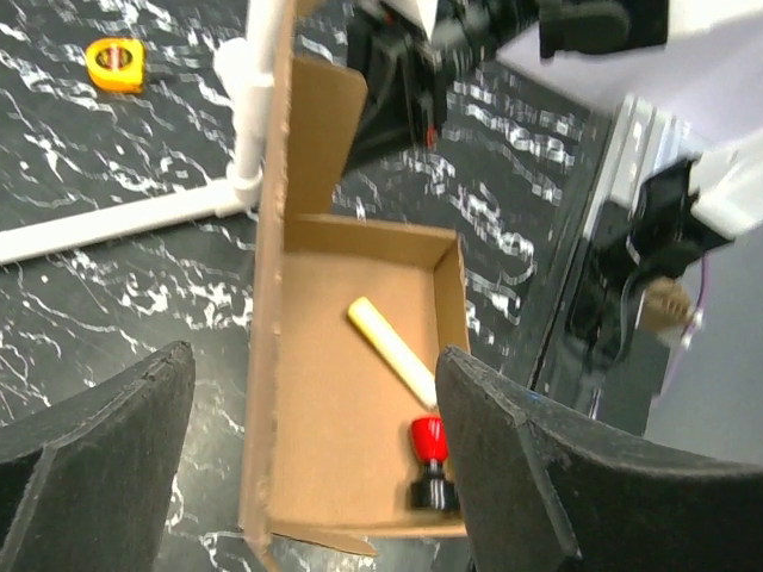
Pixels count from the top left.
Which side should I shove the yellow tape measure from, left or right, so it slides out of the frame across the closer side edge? right
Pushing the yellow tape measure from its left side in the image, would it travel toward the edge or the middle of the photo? the middle
